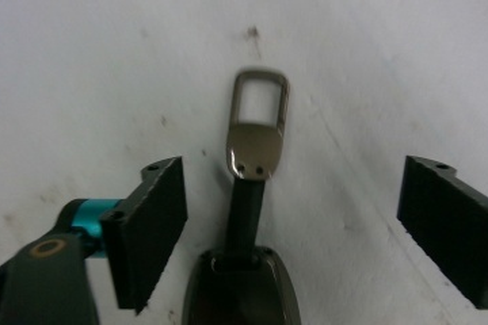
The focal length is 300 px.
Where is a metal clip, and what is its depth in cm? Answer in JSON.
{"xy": [254, 144], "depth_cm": 10.7}
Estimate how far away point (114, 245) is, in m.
0.061
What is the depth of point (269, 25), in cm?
11.7
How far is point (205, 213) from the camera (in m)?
0.112
